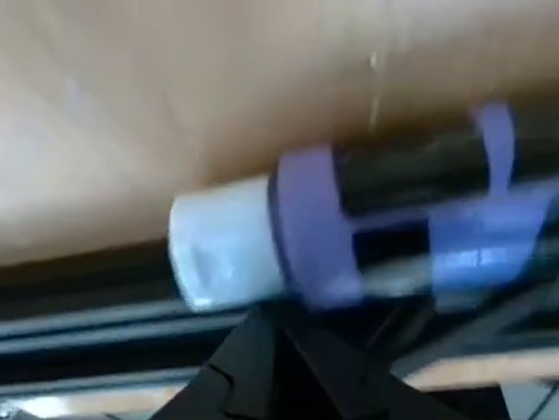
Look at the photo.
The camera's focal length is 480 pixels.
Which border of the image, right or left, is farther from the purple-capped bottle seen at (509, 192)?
left

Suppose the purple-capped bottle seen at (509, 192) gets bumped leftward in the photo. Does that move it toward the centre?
yes

